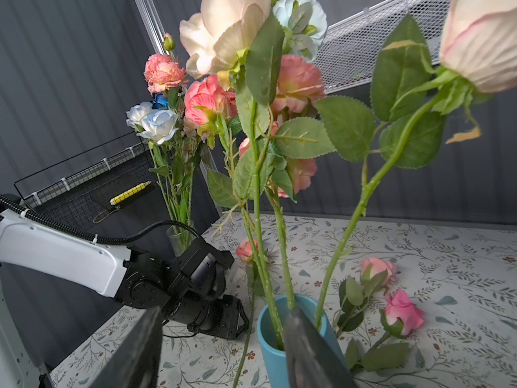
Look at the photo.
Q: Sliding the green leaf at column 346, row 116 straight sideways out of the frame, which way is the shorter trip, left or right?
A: Right.
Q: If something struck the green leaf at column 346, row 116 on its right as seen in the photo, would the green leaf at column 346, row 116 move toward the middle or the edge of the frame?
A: The middle.
